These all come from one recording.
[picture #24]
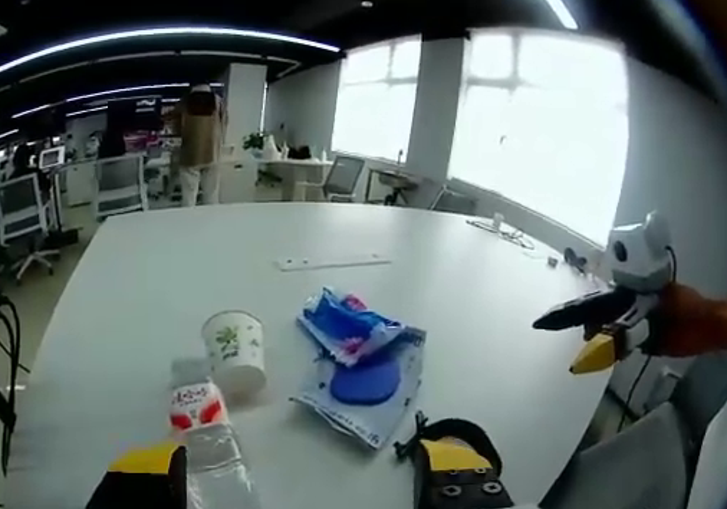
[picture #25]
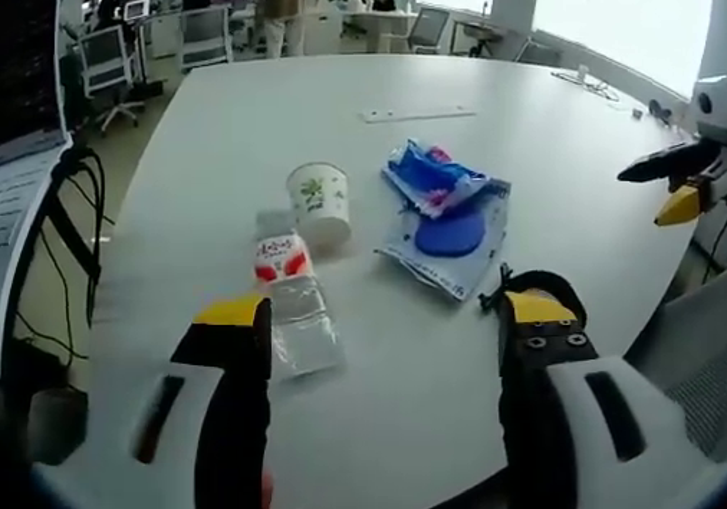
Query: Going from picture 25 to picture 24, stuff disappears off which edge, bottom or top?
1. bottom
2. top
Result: 1
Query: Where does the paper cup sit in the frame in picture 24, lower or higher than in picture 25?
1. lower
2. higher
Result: 1
